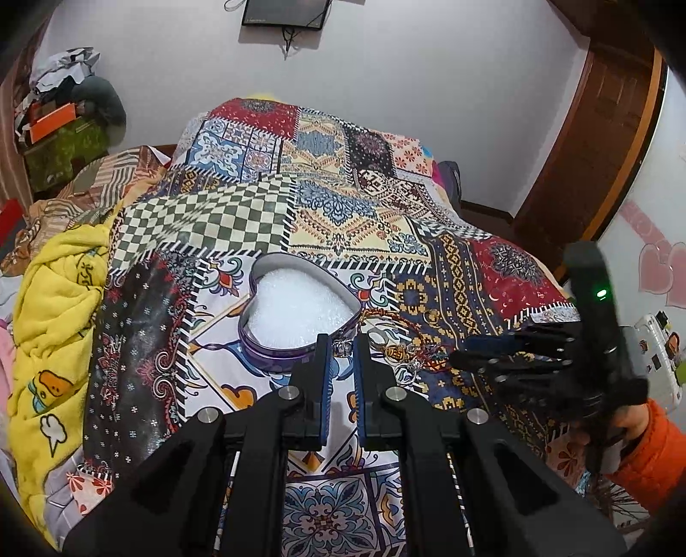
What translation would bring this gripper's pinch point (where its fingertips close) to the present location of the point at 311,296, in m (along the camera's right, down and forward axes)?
(-0.028, -0.018, 0.095)

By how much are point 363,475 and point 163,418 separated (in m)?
0.160

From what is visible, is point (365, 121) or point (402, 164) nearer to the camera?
point (402, 164)

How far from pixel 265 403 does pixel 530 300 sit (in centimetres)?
34.8

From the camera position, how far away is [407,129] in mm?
1397

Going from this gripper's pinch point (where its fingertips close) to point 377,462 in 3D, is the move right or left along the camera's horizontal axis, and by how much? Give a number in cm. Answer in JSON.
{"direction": "right", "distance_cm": 2.3}

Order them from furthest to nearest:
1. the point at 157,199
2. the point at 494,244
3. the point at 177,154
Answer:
the point at 177,154
the point at 494,244
the point at 157,199

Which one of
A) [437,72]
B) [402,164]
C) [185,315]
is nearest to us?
[185,315]

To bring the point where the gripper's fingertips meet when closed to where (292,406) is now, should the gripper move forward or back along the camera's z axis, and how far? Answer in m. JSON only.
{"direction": "back", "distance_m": 0.057}

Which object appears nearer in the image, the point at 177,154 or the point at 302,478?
the point at 302,478

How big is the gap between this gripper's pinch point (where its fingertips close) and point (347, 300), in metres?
0.096

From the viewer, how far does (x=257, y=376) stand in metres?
0.179

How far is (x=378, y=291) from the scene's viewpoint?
284 mm

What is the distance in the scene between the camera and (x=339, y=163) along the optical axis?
2.030ft

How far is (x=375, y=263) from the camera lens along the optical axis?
29.2cm

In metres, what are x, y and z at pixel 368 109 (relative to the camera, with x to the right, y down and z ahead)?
(0.136, -0.950, 1.276)

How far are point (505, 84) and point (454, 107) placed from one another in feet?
1.532

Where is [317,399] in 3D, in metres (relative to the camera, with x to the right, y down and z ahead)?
(-0.009, 0.041, 0.080)

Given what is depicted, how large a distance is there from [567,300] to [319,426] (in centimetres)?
43.1

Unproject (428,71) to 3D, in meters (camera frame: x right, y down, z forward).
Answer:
(0.480, -1.168, 1.111)

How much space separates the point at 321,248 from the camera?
0.290 m

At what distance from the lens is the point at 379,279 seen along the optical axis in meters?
0.289

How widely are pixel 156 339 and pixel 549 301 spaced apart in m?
0.472

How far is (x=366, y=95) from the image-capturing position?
1.208 m

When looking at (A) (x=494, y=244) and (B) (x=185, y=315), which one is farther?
(A) (x=494, y=244)

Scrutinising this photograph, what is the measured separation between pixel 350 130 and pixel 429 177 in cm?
28.3

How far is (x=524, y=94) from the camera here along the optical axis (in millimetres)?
1188
